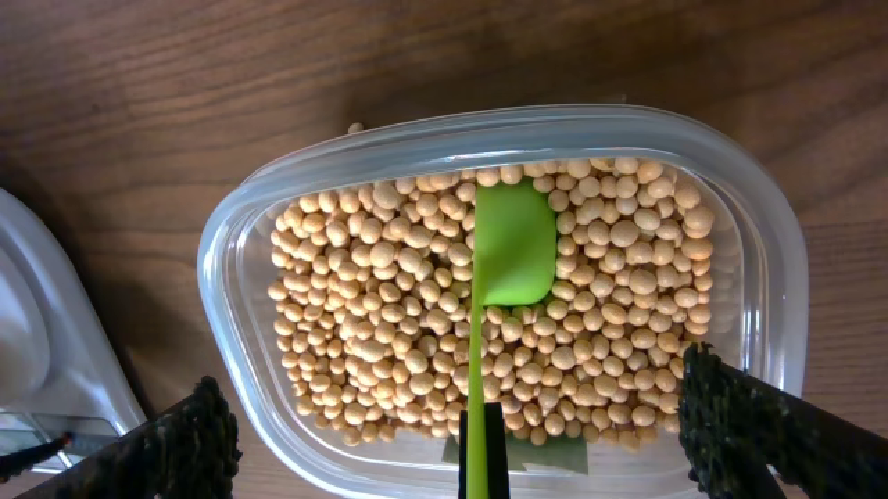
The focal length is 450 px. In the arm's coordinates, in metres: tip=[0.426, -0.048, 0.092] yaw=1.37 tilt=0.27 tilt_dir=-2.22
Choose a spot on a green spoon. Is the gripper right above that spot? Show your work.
Green spoon: pixel (514, 275)
Going straight down, the gripper lands at: (480, 309)
Gap right in the image ≈ 0.009 m
Gap up in the image ≈ 0.014 m
Image right, in the arm's axes = (cos(yaw), sin(yaw)) = (cos(1.37), sin(1.37)) = (0.199, 0.980)
Image up, in the arm's axes = (-sin(yaw), cos(yaw)) = (-0.980, 0.199)
Move = gap right × image right + gap up × image up = 0.009 × (0.199, 0.980) + 0.014 × (-0.980, 0.199) = (-0.012, 0.012) m
Goal = tip + move = (0.426, -0.048) + (-0.012, 0.012) = (0.414, -0.036) m
Length of the move = √((-0.012)² + 0.012²) = 0.017 m
Lined up (within 0.02 m)? 0.017 < 0.02, so yes
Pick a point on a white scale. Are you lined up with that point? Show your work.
White scale: pixel (65, 394)
Going straight down, the gripper lands at: (480, 309)
Gap right in the image ≈ -0.251 m
Gap up in the image ≈ -0.104 m
Image right, in the arm's axes = (cos(yaw), sin(yaw)) = (cos(1.37), sin(1.37)) = (0.199, 0.980)
Image up, in the arm's axes = (-sin(yaw), cos(yaw)) = (-0.980, 0.199)
Move = gap right × image right + gap up × image up = -0.251 × (0.199, 0.980) + (-0.104) × (-0.980, 0.199) = (0.052, -0.267) m
Goal = tip + move = (0.426, -0.048) + (0.052, -0.267) = (0.478, -0.315) m
Length of the move = √(0.052² + (-0.267)²) = 0.272 m
Lined up (within 0.02 m)? 0.272 ≥ 0.02, so no
